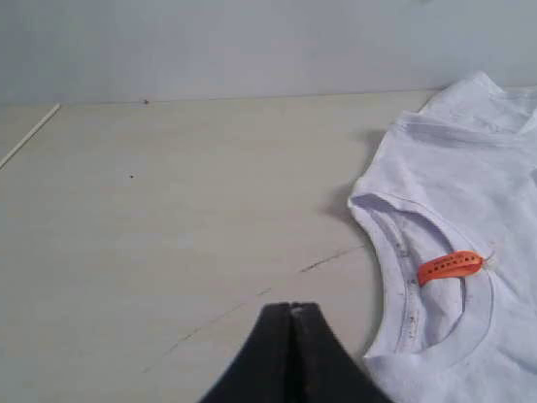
### Say the move that gets the fingers lined up with the T-shirt at <486, 354>.
Options: left by 12.8 cm, then up by 12.4 cm | left by 12.8 cm, then down by 12.4 cm | right by 12.8 cm, then down by 12.4 cm | right by 12.8 cm, then up by 12.4 cm
right by 12.8 cm, then down by 12.4 cm

### What's the horizontal offset of the orange tag at <462, 262> from the tool tip in this view?
Options: right by 13.2 cm | left by 13.2 cm
right by 13.2 cm

### Tell me how much farther the gripper must advance to line up with the T-shirt at <486, 354>.
Options: 15.8 cm | 33.5 cm
15.8 cm

### If the end effector travels 40 cm straight along where it's pointed, does it stop short of the orange tag at <462, 262>?
Options: No | Yes
No

